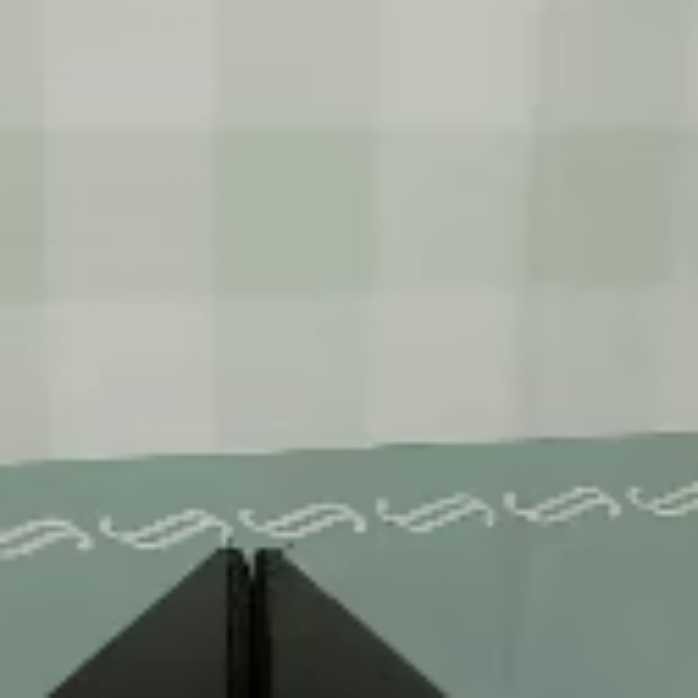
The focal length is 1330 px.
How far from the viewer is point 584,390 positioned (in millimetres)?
351

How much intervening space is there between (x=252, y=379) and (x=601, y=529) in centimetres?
10.5

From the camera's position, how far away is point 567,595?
35.9 centimetres

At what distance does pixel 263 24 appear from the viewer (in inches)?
12.24

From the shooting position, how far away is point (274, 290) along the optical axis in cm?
32.4

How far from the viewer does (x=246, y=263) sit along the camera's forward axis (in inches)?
12.62

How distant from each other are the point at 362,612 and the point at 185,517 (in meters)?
0.054

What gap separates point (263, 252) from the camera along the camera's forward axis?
32.1 centimetres

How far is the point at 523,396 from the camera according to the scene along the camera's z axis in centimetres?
34.7

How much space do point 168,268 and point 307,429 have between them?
53 mm

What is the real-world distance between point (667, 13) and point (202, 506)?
0.167m

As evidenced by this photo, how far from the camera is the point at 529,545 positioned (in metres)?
0.354

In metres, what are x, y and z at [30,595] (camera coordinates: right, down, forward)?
(-0.078, 0.060, 0.321)

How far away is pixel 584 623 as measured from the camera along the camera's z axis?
1.188 feet

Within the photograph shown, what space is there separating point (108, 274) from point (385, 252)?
68 millimetres

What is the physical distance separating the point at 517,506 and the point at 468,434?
0.081 feet

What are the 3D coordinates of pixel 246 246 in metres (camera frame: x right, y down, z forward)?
(-0.025, -0.025, 0.320)

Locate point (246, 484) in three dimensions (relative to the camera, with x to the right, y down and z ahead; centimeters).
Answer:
(-2.6, 3.4, 33.1)
